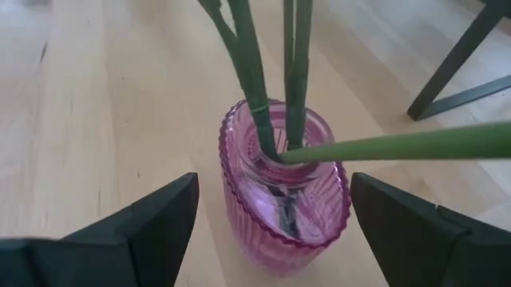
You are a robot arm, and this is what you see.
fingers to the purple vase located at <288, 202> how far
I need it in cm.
~1.4 centimetres

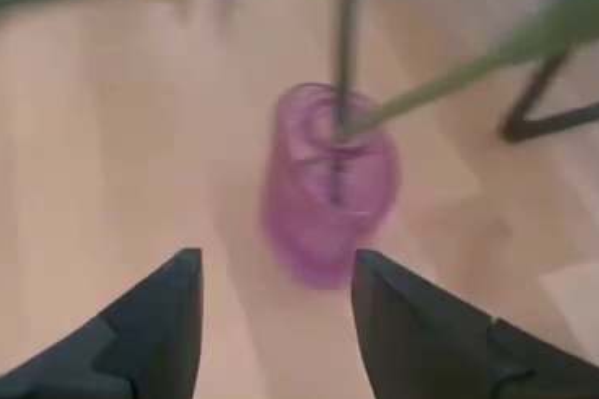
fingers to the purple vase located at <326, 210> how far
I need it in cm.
~9.6 centimetres

